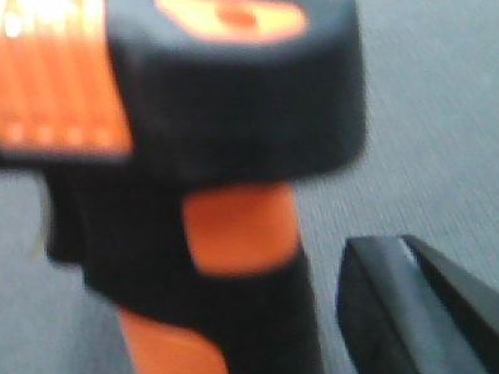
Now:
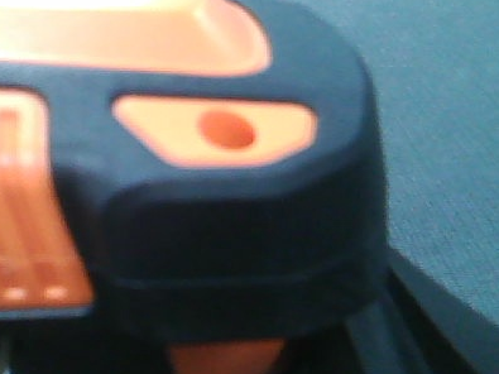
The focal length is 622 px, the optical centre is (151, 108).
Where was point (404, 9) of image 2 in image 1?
[437, 18]
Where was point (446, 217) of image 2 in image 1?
[457, 205]
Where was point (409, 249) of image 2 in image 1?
[419, 230]
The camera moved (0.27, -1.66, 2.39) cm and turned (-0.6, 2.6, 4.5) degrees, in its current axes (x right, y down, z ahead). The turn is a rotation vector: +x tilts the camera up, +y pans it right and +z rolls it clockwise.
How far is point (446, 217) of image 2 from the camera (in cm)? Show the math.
Match in image 1: (457, 205)
Lens distortion: small
With the camera's turn undone = (457, 205) rotated by (0.6, -2.6, -4.5) degrees = (429, 174)
Parallax in y = 174 - 217 = -43 px
Pixels from centre = 174 - 108 = 66 px
Depth = (focal length * move down - pixels from centre * move ahead) / parallax = (622 * (-1.66) - 66 * 2.39) / (-43) = (-1032.52 - 157.74) / (-43) = -1190.26 / (-43) = 27.7 cm
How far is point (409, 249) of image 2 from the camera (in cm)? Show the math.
Match in image 1: (419, 230)
Lens distortion: small
With the camera's turn undone = (419, 230) rotated by (0.6, -2.6, -4.5) degrees = (394, 201)
Parallax in y = 201 - 249 = -48 px
Pixels from centre = 201 - 108 = 93 px
Depth = (focal length * move down - pixels from centre * move ahead) / parallax = (622 * (-1.66) - 93 * 2.39) / (-48) = (-1032.52 - 222.27) / (-48) = -1254.79 / (-48) = 26.1 cm
